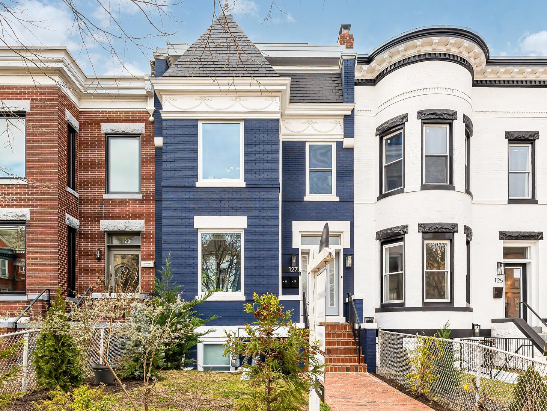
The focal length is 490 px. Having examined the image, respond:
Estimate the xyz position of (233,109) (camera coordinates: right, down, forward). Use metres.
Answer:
(-1.10, -2.59, 13.38)

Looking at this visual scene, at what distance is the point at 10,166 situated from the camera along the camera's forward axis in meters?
13.2

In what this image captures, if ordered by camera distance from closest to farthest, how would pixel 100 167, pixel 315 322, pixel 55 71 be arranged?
1. pixel 315 322
2. pixel 55 71
3. pixel 100 167

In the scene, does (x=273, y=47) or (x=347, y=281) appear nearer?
(x=347, y=281)

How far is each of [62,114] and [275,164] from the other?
20.0 feet

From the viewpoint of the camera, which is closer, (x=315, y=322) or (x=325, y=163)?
(x=315, y=322)

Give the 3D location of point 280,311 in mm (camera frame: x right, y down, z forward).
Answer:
(72, 1102, 5095)

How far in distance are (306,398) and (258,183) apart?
7.00m

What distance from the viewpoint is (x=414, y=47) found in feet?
45.5

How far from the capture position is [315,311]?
6735 millimetres

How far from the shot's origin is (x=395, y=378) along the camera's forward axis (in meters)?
11.0

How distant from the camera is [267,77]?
13.3 m

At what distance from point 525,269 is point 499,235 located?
1.44 m

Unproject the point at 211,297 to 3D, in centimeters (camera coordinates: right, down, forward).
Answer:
(-162, 242, 1280)

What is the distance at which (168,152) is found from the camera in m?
13.2

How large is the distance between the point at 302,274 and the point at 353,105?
17.2 feet

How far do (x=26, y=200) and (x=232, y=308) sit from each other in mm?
6218

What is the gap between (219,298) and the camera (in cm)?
1283

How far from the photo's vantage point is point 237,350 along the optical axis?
200 inches

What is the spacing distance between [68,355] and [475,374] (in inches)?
258

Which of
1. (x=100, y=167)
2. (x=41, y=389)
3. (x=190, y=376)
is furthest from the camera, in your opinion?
(x=100, y=167)

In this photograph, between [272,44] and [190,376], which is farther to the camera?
[272,44]

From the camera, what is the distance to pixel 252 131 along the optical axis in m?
13.4
